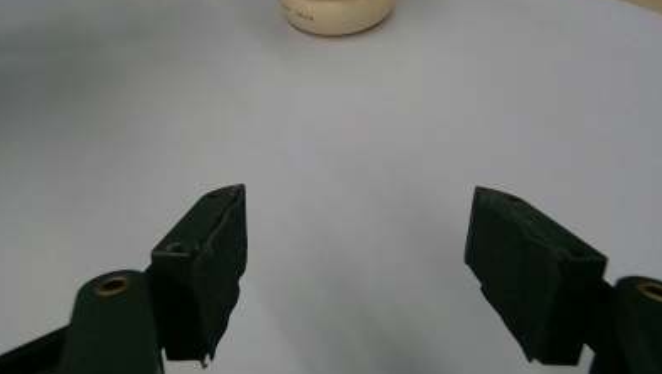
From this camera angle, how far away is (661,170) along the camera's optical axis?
212 mm

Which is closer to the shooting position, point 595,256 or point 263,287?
point 595,256

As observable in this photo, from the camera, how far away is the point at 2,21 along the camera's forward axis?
0.375 meters

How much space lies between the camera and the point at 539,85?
258 millimetres

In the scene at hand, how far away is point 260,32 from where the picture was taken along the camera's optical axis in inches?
12.57

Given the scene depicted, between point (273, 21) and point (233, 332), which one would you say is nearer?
point (233, 332)

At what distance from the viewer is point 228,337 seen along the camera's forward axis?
17.4 centimetres

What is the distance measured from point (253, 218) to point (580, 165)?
0.634 feet

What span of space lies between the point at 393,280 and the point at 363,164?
0.248ft

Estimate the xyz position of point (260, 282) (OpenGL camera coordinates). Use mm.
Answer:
(-37, -49, -189)

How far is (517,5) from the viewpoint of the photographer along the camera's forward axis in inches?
12.41

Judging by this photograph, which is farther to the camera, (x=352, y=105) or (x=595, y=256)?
(x=352, y=105)

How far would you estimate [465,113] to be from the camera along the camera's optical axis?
246mm

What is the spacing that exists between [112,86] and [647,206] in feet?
1.227

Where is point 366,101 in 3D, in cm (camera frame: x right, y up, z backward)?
(2.5, 6.0, -25.9)

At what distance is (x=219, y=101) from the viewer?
0.272 meters

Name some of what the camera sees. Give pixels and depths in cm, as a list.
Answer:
- cup (336,5): 28.5 cm

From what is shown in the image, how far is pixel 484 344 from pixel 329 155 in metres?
0.132
